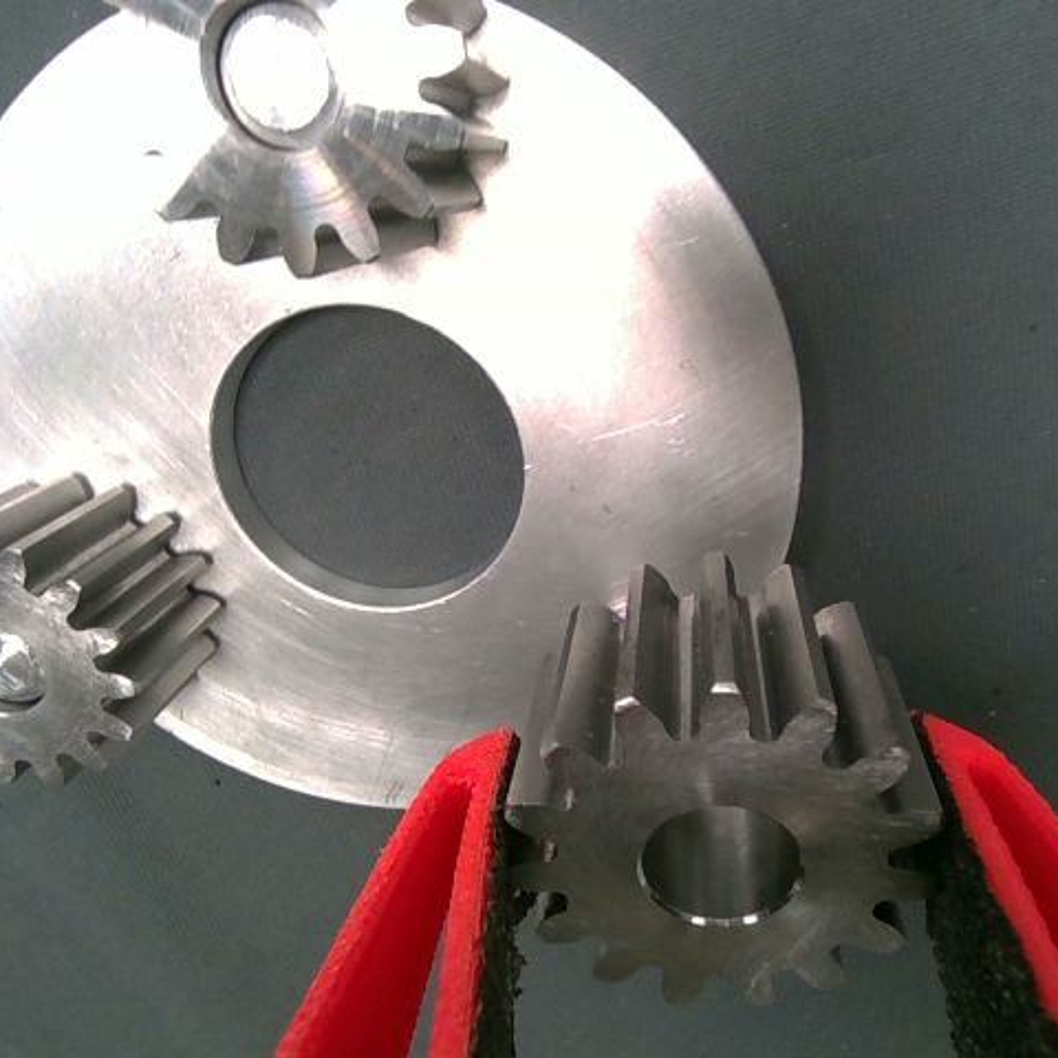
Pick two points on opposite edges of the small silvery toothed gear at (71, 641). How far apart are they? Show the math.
True size ≈ 4.5 cm
Edges: (71, 479), (71, 774)
Size in pixels = 774 − 479 = 295 px
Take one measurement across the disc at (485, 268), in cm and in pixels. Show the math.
True size ≈ 10.0 cm
Edges: (137, 487), (684, 143)
Size in pixels = √((684 − 137)² + (487 − 143)²) = 646 px
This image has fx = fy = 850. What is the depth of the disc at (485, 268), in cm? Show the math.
Distance = focal length × true size ÷ size in pixels = 850 × 10.0 ÷ 646 = 13.2 cm
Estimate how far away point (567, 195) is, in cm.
11.8
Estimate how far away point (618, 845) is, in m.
0.081
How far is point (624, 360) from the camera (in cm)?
12.7
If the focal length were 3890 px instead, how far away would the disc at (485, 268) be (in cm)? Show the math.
Distance = focal length × true size ÷ size in pixels = 3890 × 10.0 ÷ 646 = 60.2 cm
